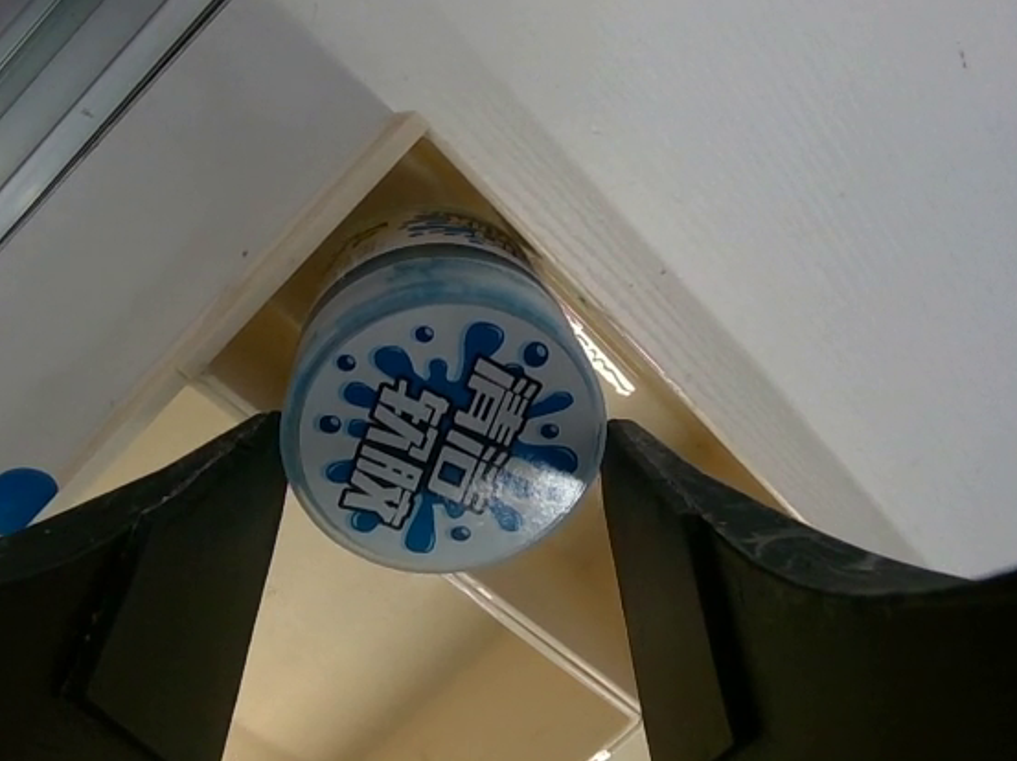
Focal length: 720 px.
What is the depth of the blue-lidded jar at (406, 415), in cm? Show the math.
Real size ≈ 6.1 cm
Endpoints: (294, 490), (562, 311)
Size in the image = √((562 − 294)² + (490 − 311)²) = 322 px
Distance from the camera = focal length × real size ÷ size in the image = 720 × 6.1 ÷ 322 = 13.6 cm
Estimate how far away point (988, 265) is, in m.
0.266
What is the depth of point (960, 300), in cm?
26.9
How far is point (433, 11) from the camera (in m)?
0.206
